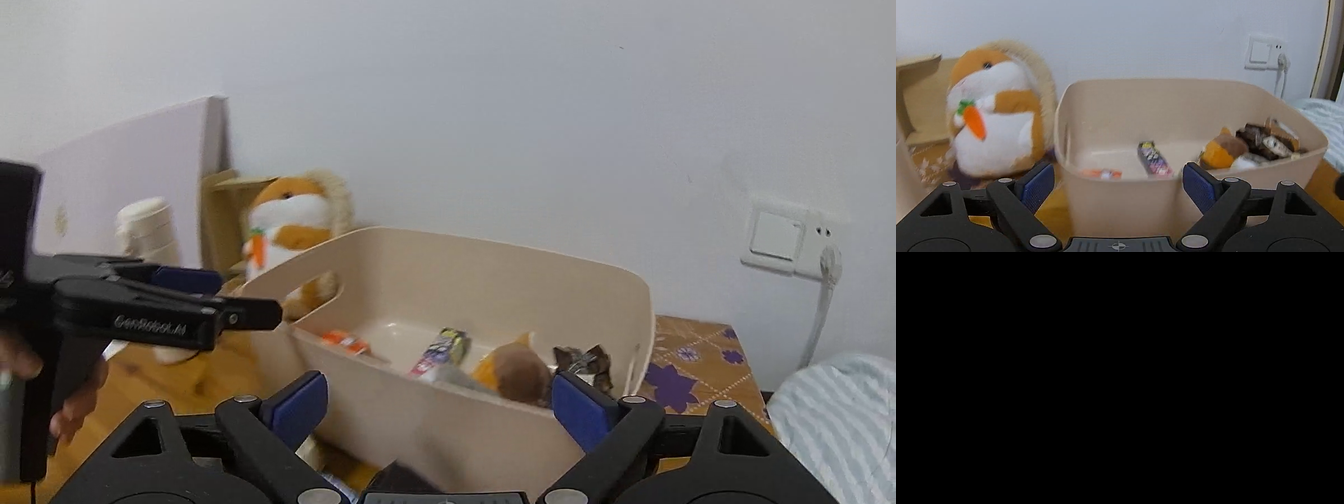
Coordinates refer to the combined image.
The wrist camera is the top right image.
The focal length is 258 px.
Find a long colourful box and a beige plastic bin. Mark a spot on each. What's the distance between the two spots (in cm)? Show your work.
Long colourful box: at (1154, 159), depth ≈ 34.3 cm
Beige plastic bin: at (1127, 206), depth ≈ 18.6 cm
Gap across the image ≈ 4.2 cm
Depth gap = 34.3 - 18.6 = 15.7 cm
Distance = √(gap across the image² + depth gap²) = √(4.2² + 15.7²) = 16.3 cm
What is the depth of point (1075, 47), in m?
0.45
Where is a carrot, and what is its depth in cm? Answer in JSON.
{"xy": [975, 122], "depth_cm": 26.6}
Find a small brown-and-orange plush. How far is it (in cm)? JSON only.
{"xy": [1221, 148], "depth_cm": 30.0}
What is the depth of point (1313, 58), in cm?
67.2
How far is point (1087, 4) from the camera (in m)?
0.42
